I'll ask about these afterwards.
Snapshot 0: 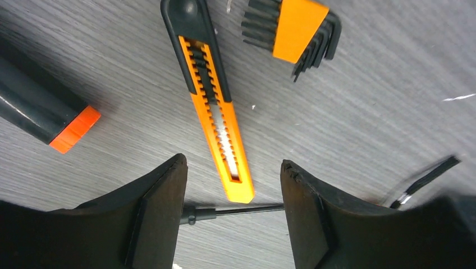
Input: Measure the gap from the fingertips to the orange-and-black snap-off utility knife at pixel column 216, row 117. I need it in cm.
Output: 3.4 centimetres
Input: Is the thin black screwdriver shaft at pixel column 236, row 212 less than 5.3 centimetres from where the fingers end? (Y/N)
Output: N
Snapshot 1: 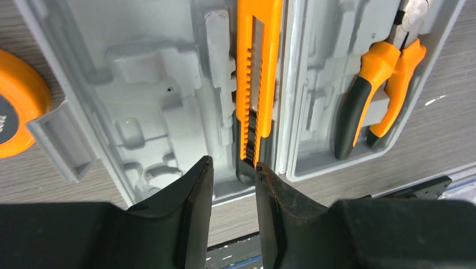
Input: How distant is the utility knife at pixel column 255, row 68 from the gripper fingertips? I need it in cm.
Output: 6.1 centimetres
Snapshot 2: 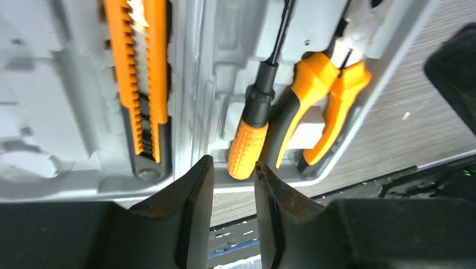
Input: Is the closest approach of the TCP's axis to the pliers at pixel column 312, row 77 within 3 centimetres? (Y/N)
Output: N
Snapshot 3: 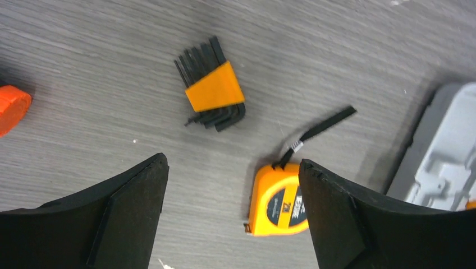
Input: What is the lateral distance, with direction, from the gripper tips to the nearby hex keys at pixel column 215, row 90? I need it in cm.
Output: 1.2 centimetres left
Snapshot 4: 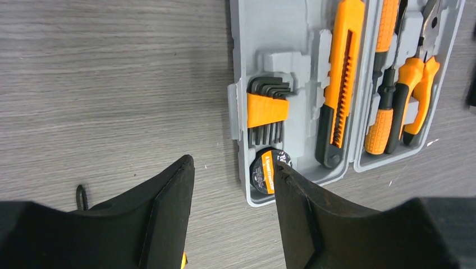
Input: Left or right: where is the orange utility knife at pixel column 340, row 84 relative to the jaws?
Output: right
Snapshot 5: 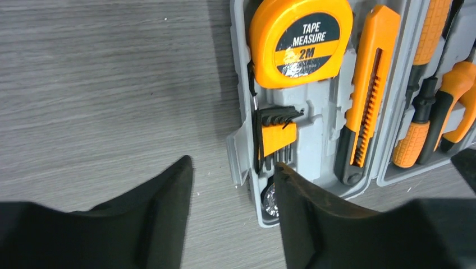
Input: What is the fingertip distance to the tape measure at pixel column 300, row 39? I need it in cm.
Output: 8.2 centimetres
